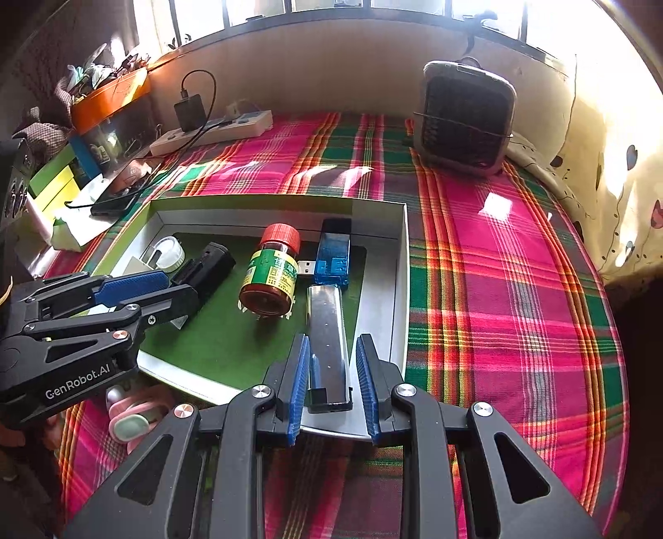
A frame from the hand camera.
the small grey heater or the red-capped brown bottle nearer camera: red-capped brown bottle
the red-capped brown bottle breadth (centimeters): 3.1
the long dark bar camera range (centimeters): 14.1
